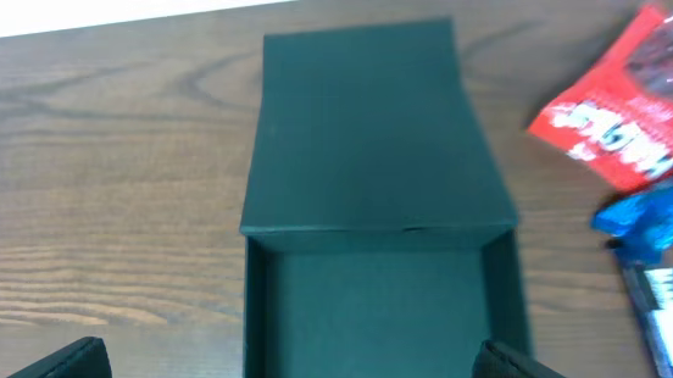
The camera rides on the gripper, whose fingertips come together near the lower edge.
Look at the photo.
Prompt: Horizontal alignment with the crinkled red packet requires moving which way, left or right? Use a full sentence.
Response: The side of the gripper that the crinkled red packet is on is the right.

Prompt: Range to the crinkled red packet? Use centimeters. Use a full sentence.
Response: Seen from the camera, the crinkled red packet lies at a depth of 32.9cm.

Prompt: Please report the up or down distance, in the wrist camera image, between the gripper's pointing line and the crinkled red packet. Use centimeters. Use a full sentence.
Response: For the arm to point straight at the crinkled red packet, its up/down shift in the gripper's own frame is 0.2cm up.

